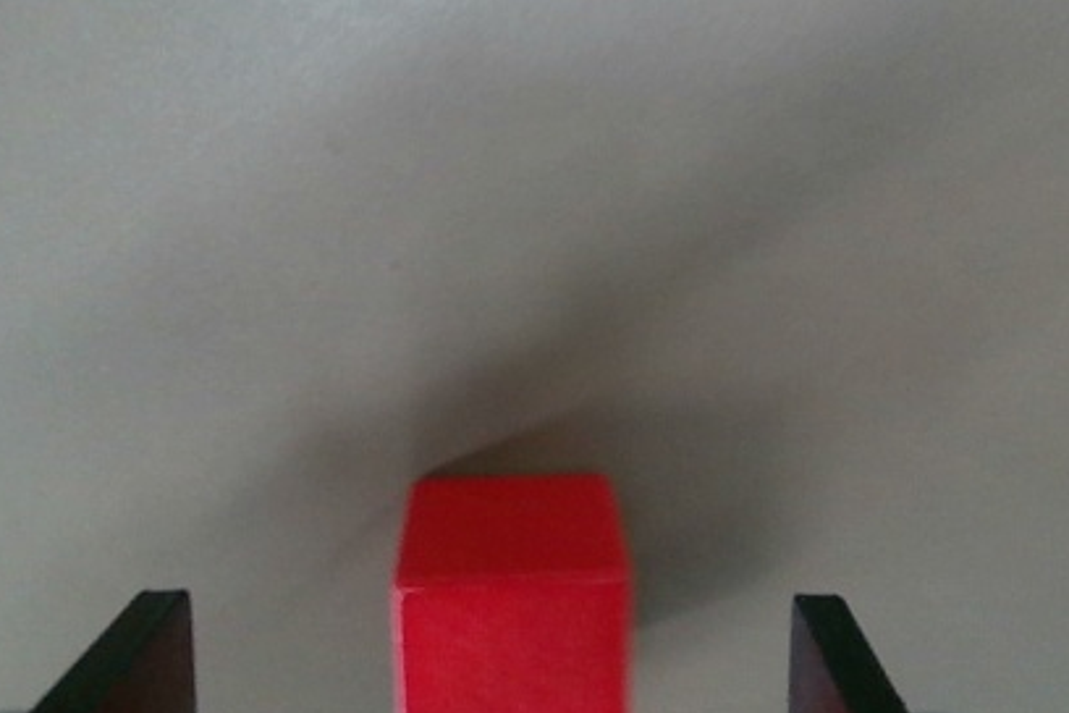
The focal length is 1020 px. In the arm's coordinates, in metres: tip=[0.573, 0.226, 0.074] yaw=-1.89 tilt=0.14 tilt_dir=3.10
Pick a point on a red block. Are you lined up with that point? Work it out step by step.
Red block: pixel (512, 583)
Spot straight below the gripper: (502, 420)
Gap right in the image ≈ 0.003 m
Gap up in the image ≈ -0.015 m
Image right, in the arm's axes = (cos(yaw), sin(yaw)) = (cos(-1.89), sin(-1.89)) = (-0.314, -0.949)
Image up, in the arm's axes = (-sin(yaw), cos(yaw)) = (0.949, -0.314)
Move = gap right × image right + gap up × image up = 0.003 × (-0.314, -0.949) + (-0.015) × (0.949, -0.314) = (-0.015, 0.002) m
Goal = tip + move = (0.573, 0.226) + (-0.015, 0.002) = (0.558, 0.228) m
Length of the move = √((-0.015)² + 0.002²) = 0.015 m
Lined up (within 0.02 m)? 0.015 < 0.02, so yes
